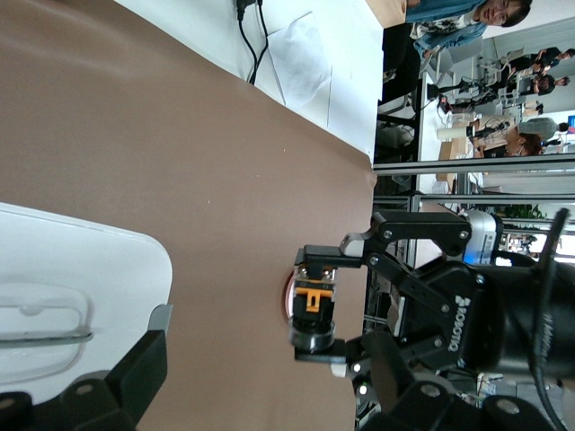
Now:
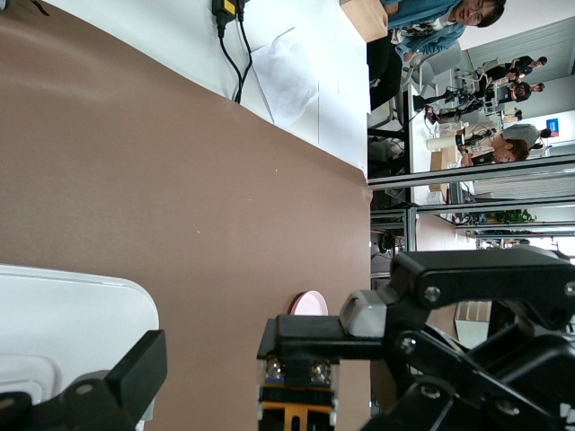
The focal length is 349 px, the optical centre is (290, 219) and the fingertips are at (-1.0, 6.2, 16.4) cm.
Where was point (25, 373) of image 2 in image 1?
[66, 302]
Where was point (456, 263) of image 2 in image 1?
[404, 219]
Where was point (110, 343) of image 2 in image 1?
[134, 286]
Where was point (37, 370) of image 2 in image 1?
[75, 300]
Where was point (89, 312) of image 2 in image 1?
[117, 258]
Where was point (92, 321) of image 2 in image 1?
[119, 267]
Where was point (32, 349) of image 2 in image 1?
[72, 283]
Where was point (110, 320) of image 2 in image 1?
[133, 267]
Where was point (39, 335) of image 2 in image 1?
[78, 273]
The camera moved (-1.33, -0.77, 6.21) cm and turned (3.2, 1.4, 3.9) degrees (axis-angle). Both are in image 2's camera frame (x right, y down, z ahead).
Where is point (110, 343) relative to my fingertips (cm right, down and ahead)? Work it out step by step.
Same point in image 1: (134, 286)
Lens distortion: small
With the camera's turn undone = (134, 286) rotated by (-3.2, -1.4, -3.9) degrees = (127, 318)
Parallax in y = 318 − 343 = -25 px
Pixels from centre = 318 − 219 = 99 px
Depth = (focal length × move down − pixels from centre × move ahead) ÷ parallax = (349 × (-0.77) − 99 × 6.21) ÷ (-25) = (-268.73 − 614.79) ÷ (-25) = -883.52 ÷ (-25) = 35.3 cm
Right of the camera ≈ -18.4 cm
Down from the camera ≈ 12.7 cm
From the fingertips = (right, down, depth) − fingertips = (-18.4, 12.7, 35.3) − (-1.0, 6.2, 16.4) = (-17.4, 6.5, 18.9) cm
Between the fingers? no
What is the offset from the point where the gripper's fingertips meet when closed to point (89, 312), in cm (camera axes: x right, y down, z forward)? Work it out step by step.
Same point in image 1: (117, 258)
Lens distortion: small
With the camera's turn undone = (117, 258) rotated by (-3.2, -1.4, -3.9) degrees = (108, 291)
Parallax in y = 291 − 312 = -21 px
Pixels from centre = 291 − 219 = 72 px
Depth = (focal length × move down − pixels from centre × move ahead) ÷ parallax = (349 × (-0.77) − 72 × 6.21) ÷ (-21) = (-268.73 − 447.12) ÷ (-21) = -715.85 ÷ (-21) = 34.1 cm
Right of the camera ≈ -19.8 cm
Down from the camera ≈ 9.2 cm
From the fingertips = (right, down, depth) − fingertips = (-19.8, 9.2, 34.1) − (-1.0, 6.2, 16.4) = (-18.8, 3.0, 17.7) cm
Between the fingers? no
